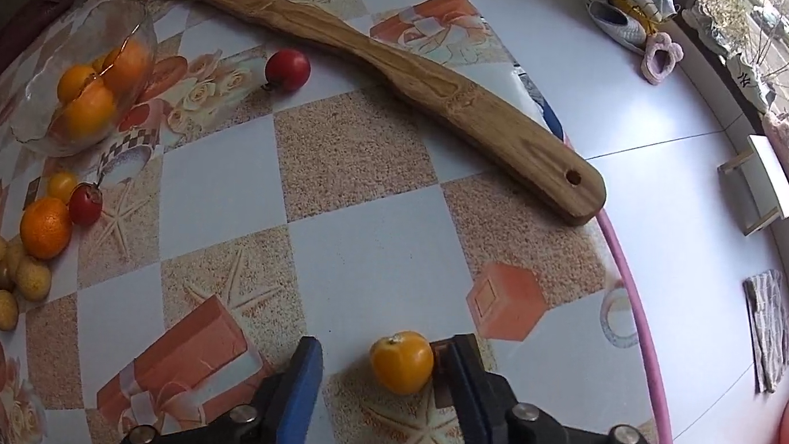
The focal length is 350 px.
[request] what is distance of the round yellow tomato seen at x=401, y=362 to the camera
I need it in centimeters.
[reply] 10.9
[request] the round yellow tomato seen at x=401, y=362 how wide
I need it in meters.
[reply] 0.021
